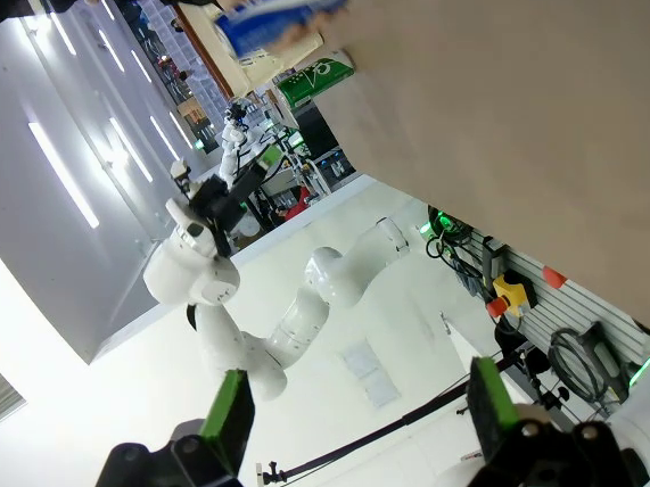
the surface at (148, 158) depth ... 5.014 metres
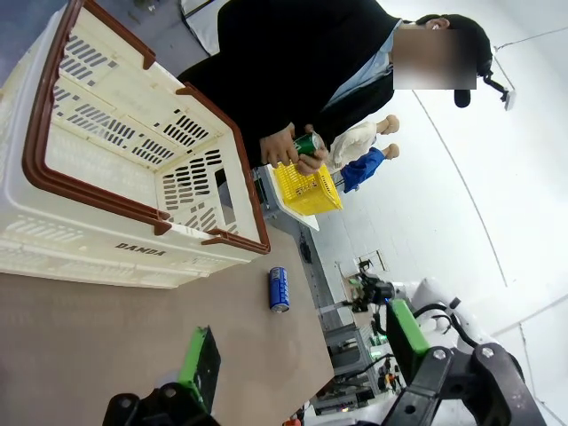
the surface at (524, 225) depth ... 3.473 metres
